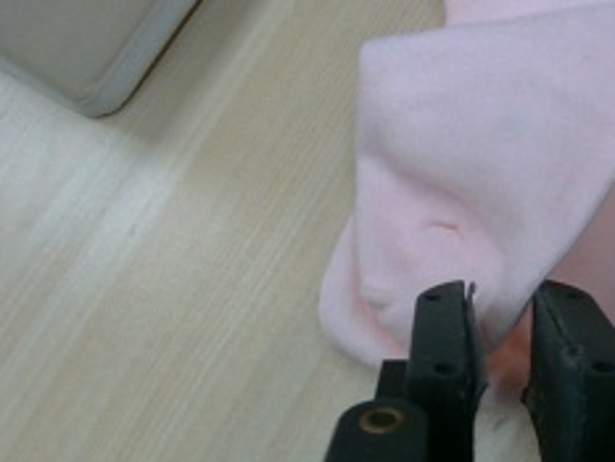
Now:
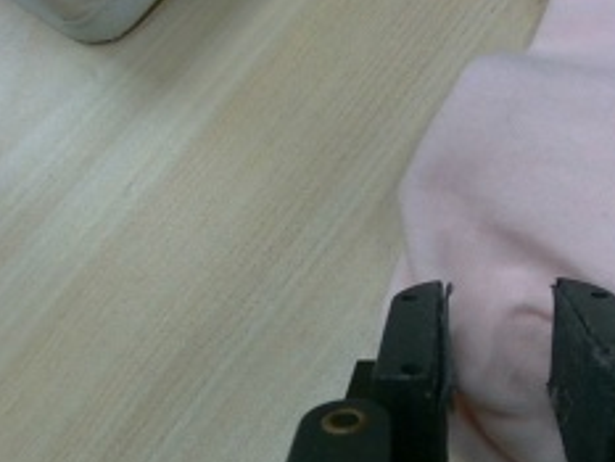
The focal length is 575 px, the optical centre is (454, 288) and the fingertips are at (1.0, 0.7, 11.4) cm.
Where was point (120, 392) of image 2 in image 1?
[135, 390]
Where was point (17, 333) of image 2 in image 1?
[58, 354]
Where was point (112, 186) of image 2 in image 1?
[120, 229]
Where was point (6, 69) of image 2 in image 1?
[38, 147]
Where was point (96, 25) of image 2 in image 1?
[99, 102]
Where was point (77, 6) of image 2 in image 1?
[82, 90]
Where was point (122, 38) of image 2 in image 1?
[121, 109]
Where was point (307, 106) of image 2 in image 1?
[263, 142]
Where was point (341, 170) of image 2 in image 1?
[292, 191]
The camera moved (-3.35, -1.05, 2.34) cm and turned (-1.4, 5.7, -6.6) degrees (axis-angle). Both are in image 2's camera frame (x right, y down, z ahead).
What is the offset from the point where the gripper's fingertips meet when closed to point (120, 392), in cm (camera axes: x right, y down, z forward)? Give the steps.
Match in image 1: (135, 390)
Lens distortion: small
Corrected for the turn = (135, 390) rotated by (1.4, -5.7, 6.6) degrees = (47, 339)
Shift in x = 47 − 120 = -73 px
Pixels from centre = 47 − 454 = -407 px
Depth = (focal length × move right − pixels from centre × move ahead) ÷ shift = (575 × (-3.35) − (-407) × 2.34) ÷ (-73) = (-1926.25 − (-952.38)) ÷ (-73) = -973.87 ÷ (-73) = 13.3 cm
Right of the camera = (x − centre x) × depth ÷ focal length = (120 − 454) × 13.3 ÷ 575 = -7.7 cm
Down from the camera = (y − centre y) × depth ÷ focal length = (392 − 288) × 13.3 ÷ 575 = 2.4 cm
From the fingertips = (right, down, depth) − fingertips = (-7.7, 2.4, 13.3) − (1.0, 0.7, 11.4) = (-8.7, 1.7, 1.9) cm
Between the fingers? no
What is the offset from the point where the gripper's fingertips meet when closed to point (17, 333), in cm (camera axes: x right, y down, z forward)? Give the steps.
Match in image 1: (58, 354)
Lens distortion: small
Corrected for the turn = (58, 354) rotated by (1.4, -5.7, 6.6) degrees = (-37, 292)
Shift in x = -37 − 17 = -54 px
Pixels from centre = -37 − 454 = -491 px
Depth = (focal length × move right − pixels from centre × move ahead) ÷ shift = (575 × (-3.35) − (-491) × 2.34) ÷ (-54) = (-1926.25 − (-1148.94)) ÷ (-54) = -777.31 ÷ (-54) = 14.4 cm
Right of the camera ≈ -11.1 cm
Down from the camera ≈ 1.2 cm
From the fingertips = (right, down, depth) − fingertips = (-11.1, 1.2, 14.4) − (1.0, 0.7, 11.4) = (-12.1, 0.5, 3.0) cm
Between the fingers? no
